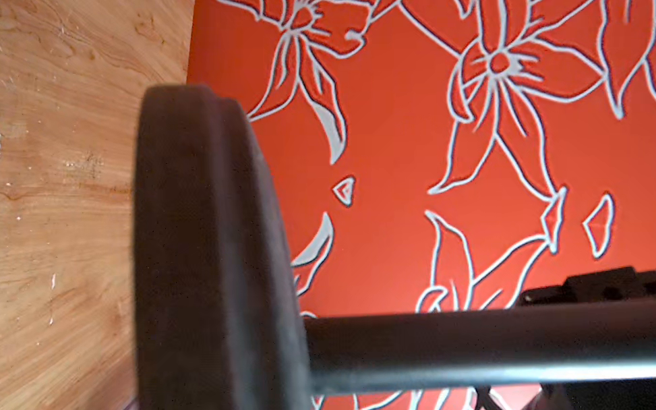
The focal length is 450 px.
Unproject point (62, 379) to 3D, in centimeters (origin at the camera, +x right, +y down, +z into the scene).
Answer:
(-25.1, 15.4, 38.6)

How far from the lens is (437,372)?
106mm

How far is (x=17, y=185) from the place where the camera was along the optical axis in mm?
299

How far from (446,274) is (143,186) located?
71.6 cm

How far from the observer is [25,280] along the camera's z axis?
318 millimetres

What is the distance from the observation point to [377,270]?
0.74m

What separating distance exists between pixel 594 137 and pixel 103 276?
69.8cm

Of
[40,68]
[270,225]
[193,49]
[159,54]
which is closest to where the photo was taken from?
[270,225]

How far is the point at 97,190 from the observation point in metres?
0.42

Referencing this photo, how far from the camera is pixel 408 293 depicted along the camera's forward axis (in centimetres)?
74.0

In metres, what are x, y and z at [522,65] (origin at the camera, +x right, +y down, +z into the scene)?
(0.274, -0.189, 0.736)

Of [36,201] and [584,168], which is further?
[584,168]

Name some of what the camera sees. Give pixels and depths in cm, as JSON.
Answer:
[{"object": "pole", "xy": [506, 351], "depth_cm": 11.1}]

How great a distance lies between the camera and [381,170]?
737 mm

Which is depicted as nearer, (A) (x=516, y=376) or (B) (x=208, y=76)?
(A) (x=516, y=376)

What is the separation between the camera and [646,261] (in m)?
0.74

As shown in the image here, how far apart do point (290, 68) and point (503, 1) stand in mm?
322

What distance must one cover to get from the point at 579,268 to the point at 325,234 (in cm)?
37.0
